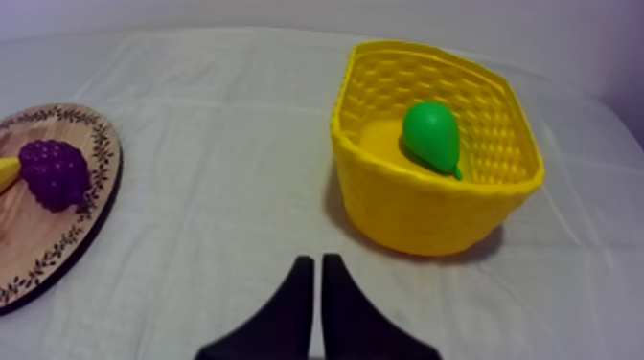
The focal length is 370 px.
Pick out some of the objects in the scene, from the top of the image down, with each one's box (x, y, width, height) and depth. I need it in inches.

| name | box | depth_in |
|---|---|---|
| yellow basket | [332, 41, 213, 215] | 10.4 |
| green toy pear | [402, 101, 60, 79] | 14.0 |
| round wooden plate | [0, 104, 122, 211] | 9.9 |
| purple toy grapes | [18, 140, 73, 73] | 10.4 |

